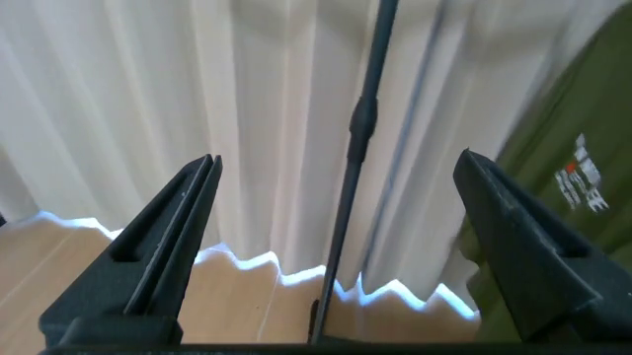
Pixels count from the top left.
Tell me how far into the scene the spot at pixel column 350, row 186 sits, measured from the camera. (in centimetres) Around 50.3 cm.
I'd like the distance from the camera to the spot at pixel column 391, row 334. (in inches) Around 38.0 in.
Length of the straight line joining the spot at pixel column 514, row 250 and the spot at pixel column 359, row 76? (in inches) Around 19.5 in.
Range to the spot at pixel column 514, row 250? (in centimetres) Around 10.9 cm.
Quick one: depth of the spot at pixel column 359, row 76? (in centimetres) Around 56.2 cm.
